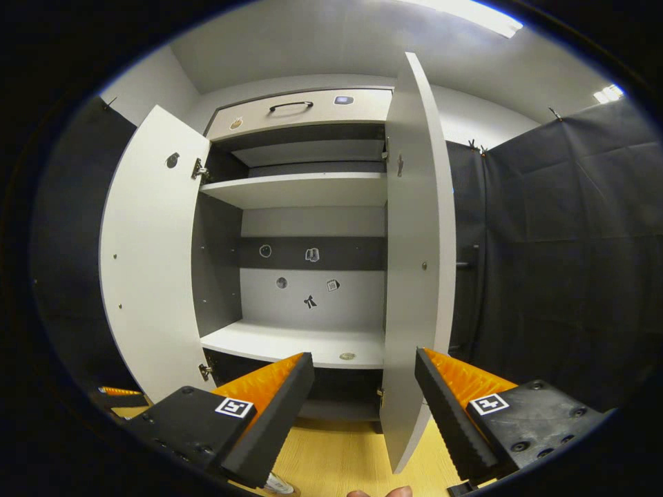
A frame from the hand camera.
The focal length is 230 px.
Camera distance of the cabinet at pixel [303, 276]?
The estimated depth of the cabinet at pixel [303, 276] from the camera is 72.4 centimeters.
Find how much deeper the point at [348, 294] is than the point at [335, 107] in this image.
Along the viewing axis, the point at [348, 294] lies beyond the point at [335, 107] by 27.1 centimeters.
So how far away from us is the point at [469, 308] in this picture?
In this image, the depth of the point at [469, 308] is roughly 89.0 centimeters.
I want to know how far the point at [293, 117] is from the camera.
The depth of the point at [293, 117] is 44.4 centimeters.
Let me know the depth of the point at [454, 141].
The point at [454, 141] has a depth from the camera of 100.6 centimeters.
Is the point at [431, 135] further back in the scene than the point at [181, 191]? Answer yes or no.
No.
